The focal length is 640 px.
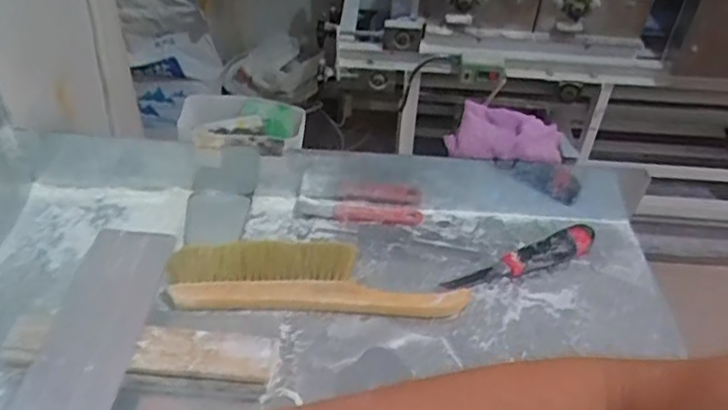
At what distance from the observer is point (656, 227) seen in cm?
218.9

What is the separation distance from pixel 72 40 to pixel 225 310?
1.773ft

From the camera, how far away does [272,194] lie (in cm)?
86.8

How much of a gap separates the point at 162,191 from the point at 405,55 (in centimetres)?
86.5

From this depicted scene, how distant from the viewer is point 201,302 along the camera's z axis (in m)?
0.704

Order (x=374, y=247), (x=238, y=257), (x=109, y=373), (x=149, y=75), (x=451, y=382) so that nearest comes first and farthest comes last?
(x=451, y=382) → (x=109, y=373) → (x=238, y=257) → (x=374, y=247) → (x=149, y=75)

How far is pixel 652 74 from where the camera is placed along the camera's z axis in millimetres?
1598

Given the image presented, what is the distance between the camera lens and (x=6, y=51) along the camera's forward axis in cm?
91.6

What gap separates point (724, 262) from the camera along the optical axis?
2187 mm

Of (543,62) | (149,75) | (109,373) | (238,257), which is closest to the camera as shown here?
(109,373)

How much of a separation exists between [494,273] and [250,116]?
1.245ft

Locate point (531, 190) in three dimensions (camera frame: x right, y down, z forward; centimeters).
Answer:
(23.1, -2.0, 88.4)

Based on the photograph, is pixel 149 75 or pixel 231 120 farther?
pixel 149 75

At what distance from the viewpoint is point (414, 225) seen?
2.835ft

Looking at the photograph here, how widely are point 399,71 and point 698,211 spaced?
1.201 m

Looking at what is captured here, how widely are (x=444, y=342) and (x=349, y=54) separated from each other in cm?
99.2

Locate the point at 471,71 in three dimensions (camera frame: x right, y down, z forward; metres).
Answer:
(0.256, -0.316, 1.521)

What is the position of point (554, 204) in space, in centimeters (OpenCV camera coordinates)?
(26.7, -0.1, 89.8)

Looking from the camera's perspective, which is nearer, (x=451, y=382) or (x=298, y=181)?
(x=451, y=382)

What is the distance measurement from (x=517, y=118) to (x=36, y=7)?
2.288ft

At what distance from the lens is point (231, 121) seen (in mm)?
838

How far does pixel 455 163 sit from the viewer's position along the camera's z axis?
0.838 m
